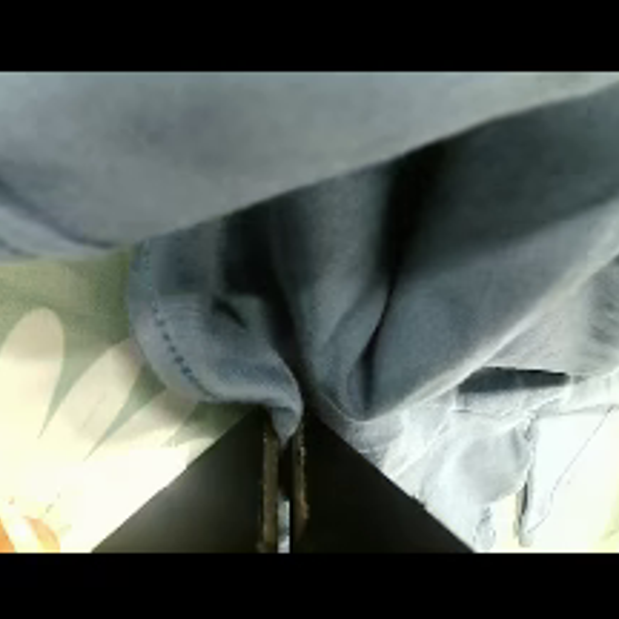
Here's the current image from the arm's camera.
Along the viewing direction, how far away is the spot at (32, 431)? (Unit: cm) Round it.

I'd say 12 centimeters.

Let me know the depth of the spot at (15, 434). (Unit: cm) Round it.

Its depth is about 12 centimeters.

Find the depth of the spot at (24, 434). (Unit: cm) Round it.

Estimated at 12 centimeters.

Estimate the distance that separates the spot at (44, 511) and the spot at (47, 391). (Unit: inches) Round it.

Close to 1 inch.

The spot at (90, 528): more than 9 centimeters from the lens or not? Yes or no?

Yes.

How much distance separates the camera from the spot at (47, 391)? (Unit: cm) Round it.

Looks like 12 centimeters.

